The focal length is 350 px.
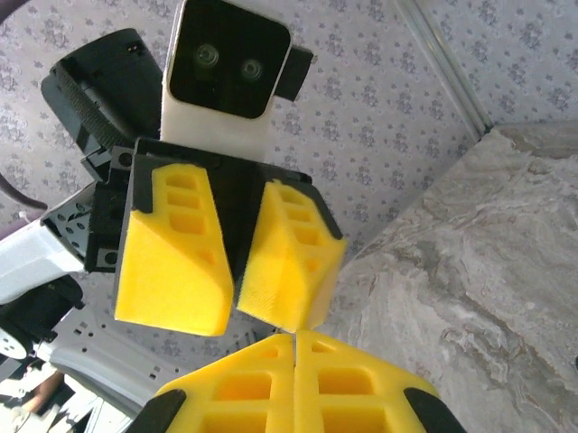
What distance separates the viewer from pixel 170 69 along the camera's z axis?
13.9cm

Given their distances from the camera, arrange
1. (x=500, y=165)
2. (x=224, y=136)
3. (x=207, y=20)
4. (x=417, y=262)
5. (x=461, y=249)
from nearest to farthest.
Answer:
(x=207, y=20), (x=224, y=136), (x=461, y=249), (x=417, y=262), (x=500, y=165)

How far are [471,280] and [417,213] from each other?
241 mm

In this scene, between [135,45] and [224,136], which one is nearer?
[224,136]

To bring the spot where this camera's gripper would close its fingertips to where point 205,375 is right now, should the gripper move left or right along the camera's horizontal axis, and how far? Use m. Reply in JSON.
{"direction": "left", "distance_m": 0.018}

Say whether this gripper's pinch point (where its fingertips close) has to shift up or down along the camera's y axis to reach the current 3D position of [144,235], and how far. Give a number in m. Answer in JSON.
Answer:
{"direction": "up", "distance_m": 0.030}

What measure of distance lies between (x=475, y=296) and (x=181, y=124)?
471 mm

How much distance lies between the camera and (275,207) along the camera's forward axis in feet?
0.435

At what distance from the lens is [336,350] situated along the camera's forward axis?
0.259 ft

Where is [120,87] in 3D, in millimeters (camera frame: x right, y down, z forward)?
(-95, -72, 196)

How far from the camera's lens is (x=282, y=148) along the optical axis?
74.8 centimetres

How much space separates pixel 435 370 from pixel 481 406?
0.070m

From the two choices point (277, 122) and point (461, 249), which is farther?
point (277, 122)

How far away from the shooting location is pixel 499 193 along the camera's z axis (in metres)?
0.606

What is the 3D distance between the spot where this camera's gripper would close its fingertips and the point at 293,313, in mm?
15

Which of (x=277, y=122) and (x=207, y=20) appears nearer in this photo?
(x=207, y=20)

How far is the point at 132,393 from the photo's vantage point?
1.359ft

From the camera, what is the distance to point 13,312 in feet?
1.259

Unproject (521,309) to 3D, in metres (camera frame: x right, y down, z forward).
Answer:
(0.281, 0.113, 0.424)

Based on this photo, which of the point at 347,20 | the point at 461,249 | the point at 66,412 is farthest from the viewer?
the point at 66,412

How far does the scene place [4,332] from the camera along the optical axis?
0.371m

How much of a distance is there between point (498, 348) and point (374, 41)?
63.4 cm

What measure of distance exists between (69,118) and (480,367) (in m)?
0.466

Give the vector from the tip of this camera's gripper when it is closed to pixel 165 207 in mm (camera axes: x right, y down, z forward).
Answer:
(-39, -38, 13)

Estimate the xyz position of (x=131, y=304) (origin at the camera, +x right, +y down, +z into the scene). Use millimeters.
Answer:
(-45, 25, 100)

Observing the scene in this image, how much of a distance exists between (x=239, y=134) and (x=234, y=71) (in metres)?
0.027

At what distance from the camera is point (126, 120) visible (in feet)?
0.658
